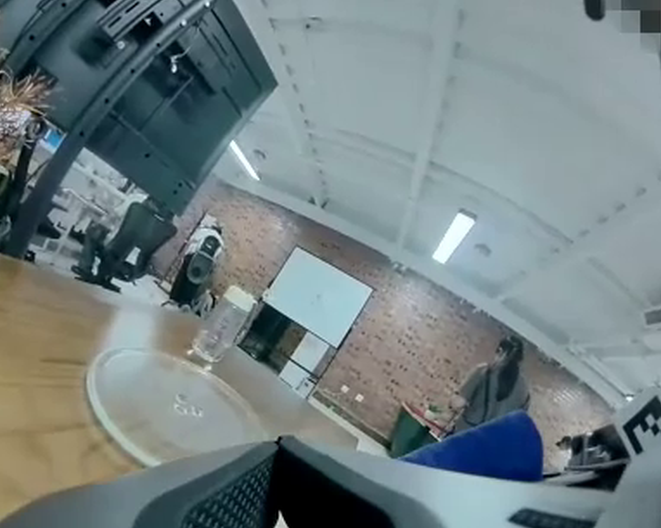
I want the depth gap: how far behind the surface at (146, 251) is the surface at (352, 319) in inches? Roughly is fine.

Roughly 43in farther from the camera.

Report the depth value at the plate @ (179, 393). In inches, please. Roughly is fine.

About 11in from the camera.

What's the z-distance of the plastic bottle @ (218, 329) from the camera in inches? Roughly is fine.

19in or so.

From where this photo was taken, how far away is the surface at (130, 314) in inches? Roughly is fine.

Roughly 16in.

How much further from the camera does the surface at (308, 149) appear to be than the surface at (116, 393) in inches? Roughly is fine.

Approximately 122in.

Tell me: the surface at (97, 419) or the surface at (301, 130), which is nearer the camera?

It's the surface at (97, 419).

